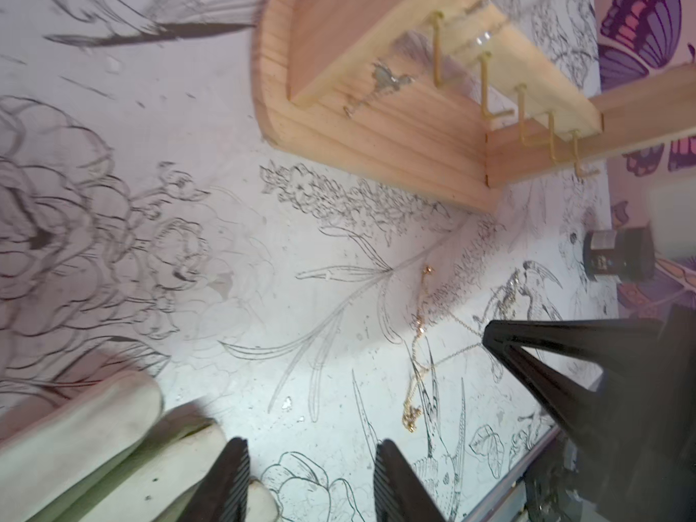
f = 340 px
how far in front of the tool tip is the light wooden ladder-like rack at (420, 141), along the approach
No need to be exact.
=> 21 cm
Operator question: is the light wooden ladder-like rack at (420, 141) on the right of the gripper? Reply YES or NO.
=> YES
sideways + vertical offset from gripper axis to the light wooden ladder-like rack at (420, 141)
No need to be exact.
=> 8 cm right; 5 cm up
